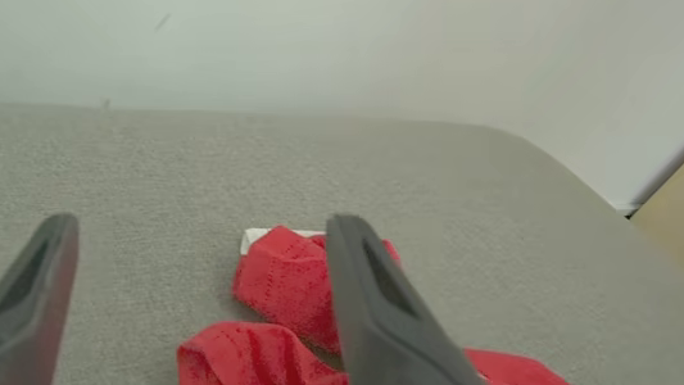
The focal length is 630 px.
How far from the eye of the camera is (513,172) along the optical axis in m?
0.616

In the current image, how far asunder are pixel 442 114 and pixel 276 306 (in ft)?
2.085

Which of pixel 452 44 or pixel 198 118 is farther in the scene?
pixel 452 44

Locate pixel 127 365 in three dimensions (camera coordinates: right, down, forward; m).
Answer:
(-0.081, 0.067, 0.231)

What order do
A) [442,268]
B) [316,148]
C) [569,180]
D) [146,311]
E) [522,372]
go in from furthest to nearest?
1. [569,180]
2. [316,148]
3. [442,268]
4. [522,372]
5. [146,311]

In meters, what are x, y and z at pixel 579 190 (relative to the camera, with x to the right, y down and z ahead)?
(0.223, -0.003, 0.677)

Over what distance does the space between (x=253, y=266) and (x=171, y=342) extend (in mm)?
49

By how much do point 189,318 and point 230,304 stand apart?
24 mm

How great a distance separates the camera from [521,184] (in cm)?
60.1

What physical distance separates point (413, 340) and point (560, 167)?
66.0cm

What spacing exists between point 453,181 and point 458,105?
0.374 metres

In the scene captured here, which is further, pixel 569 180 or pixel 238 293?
pixel 569 180

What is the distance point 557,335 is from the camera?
1.357ft

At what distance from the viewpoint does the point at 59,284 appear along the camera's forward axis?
0.284 ft

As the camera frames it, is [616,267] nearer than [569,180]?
Yes

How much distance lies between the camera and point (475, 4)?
76.0cm

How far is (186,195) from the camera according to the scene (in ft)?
1.108

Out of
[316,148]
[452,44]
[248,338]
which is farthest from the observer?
[452,44]

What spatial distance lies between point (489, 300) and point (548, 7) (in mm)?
555

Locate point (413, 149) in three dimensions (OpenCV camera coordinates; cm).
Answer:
(5.5, -3.6, 54.6)

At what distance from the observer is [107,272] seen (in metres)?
0.262

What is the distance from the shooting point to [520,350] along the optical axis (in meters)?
0.377

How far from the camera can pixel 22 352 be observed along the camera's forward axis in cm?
7.2
